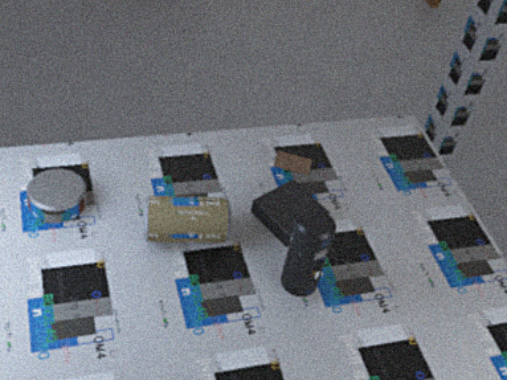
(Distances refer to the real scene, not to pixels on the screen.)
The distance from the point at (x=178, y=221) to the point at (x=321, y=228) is 8.2 inches.
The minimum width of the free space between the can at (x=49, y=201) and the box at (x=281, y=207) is 9.8 inches.
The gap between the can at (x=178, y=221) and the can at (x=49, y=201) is 3.5 inches.
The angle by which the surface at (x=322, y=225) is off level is 0 deg.
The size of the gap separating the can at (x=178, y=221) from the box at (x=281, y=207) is 1.8 inches.
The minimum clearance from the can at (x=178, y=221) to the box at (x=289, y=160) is 5.9 inches.
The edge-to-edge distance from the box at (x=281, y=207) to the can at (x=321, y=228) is 1.5 inches.
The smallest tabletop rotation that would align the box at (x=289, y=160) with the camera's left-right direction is 14 deg.
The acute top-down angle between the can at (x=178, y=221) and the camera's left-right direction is 6 deg.
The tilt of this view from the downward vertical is 45 deg.
